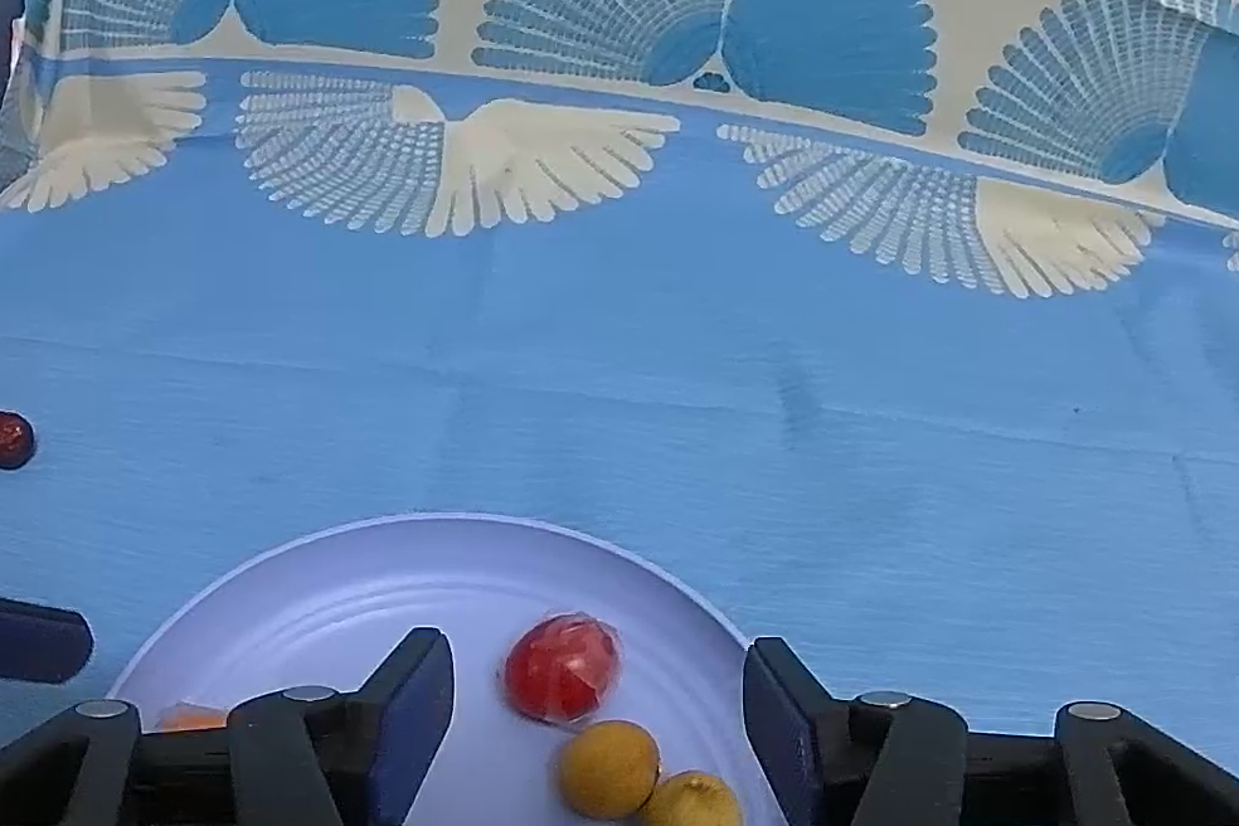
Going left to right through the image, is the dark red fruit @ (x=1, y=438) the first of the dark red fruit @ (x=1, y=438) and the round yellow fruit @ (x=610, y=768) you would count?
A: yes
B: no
A: yes
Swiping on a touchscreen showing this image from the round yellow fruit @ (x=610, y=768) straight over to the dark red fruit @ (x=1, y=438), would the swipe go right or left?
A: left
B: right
A: left
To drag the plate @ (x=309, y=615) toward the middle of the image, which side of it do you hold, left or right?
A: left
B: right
B: right
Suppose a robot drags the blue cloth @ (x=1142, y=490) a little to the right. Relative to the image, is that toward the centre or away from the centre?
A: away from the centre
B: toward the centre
A: away from the centre
